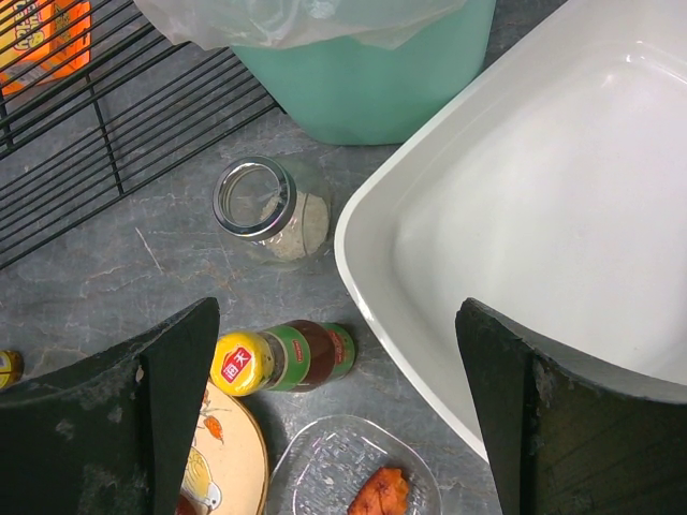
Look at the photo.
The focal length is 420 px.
Question: What's the camera's distance to the green bin at <365, 86> in centimeters? Write 'n/a' for anything that's not in the picture.
Answer: 29.9 centimetres

Question: what is distance of the spot at pixel <75, 259> to the camera
Give it in centimeters.
Answer: 49.6 centimetres

Question: I need the actual distance from the spot at pixel <493, 144> to the spot at pixel <443, 227>, not the on-screen one. Give it in centimeters.
Answer: 9.1 centimetres

Question: Does this frame include the sauce bottle? Reply YES or NO.
Answer: YES

Question: Can you see the smooth white tub? Reply YES or NO.
Answer: YES

